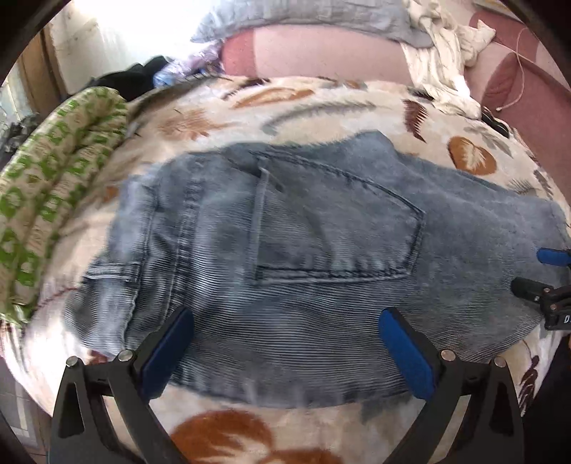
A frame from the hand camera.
farthest of the surface at (x=183, y=147) and the surface at (x=239, y=423) - the surface at (x=183, y=147)
pixel of the jeans - (x=321, y=250)
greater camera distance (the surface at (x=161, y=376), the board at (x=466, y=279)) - can't see any board
closer to camera (the surface at (x=401, y=286) vs the surface at (x=173, y=94)) - the surface at (x=401, y=286)
